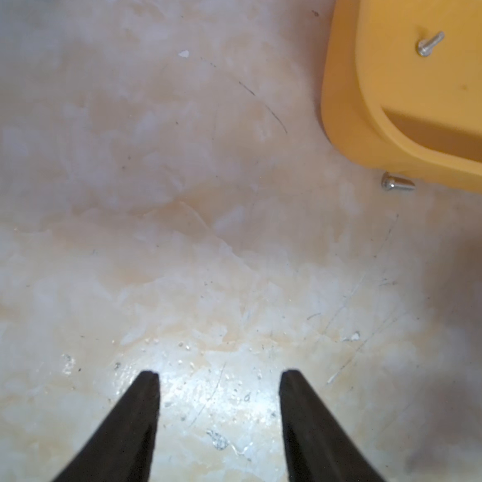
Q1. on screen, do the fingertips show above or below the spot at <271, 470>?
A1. above

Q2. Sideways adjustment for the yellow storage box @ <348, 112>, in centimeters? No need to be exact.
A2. right 7 centimeters

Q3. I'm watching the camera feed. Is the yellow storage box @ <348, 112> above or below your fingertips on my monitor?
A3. above

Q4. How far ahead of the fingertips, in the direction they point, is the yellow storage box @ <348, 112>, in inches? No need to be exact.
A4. about 4 inches

